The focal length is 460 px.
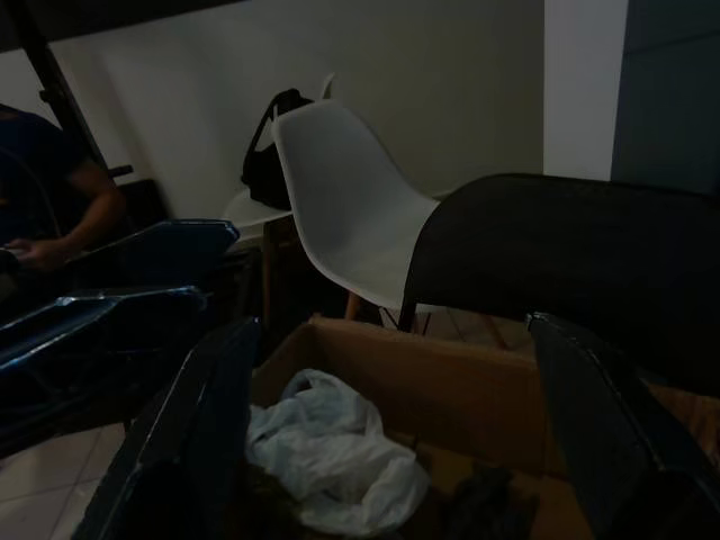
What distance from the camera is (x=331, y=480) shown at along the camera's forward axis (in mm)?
469

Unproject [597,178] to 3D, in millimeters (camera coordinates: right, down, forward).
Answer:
(268, -96, 512)

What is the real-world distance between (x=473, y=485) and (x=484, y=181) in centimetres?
35.3

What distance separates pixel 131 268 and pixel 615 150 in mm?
480

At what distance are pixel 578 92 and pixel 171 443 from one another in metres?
0.569

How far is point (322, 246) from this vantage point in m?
1.104

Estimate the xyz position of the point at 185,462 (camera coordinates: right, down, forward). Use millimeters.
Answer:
(-25, 29, 66)

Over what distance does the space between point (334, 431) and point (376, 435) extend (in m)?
0.047

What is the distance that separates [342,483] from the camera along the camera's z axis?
18.43 inches

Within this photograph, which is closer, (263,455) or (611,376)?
(611,376)

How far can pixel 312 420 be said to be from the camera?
50.9cm

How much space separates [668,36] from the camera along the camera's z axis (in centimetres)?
42.8

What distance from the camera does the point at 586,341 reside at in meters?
0.087

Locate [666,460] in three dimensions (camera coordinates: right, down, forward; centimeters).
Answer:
(4.3, 2.8, 6.4)

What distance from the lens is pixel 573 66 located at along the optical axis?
0.511 meters

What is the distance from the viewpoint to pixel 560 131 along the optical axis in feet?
1.868

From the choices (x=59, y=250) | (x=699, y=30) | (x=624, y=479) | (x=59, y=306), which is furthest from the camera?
(x=59, y=250)

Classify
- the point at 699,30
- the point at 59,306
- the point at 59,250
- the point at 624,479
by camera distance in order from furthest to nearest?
1. the point at 59,250
2. the point at 699,30
3. the point at 59,306
4. the point at 624,479

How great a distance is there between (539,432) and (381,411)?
19.9 centimetres

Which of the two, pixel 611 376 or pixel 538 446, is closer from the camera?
pixel 611 376

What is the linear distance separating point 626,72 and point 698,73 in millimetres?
73

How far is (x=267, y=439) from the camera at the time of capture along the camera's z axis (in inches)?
19.52

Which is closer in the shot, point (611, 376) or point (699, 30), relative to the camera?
point (611, 376)
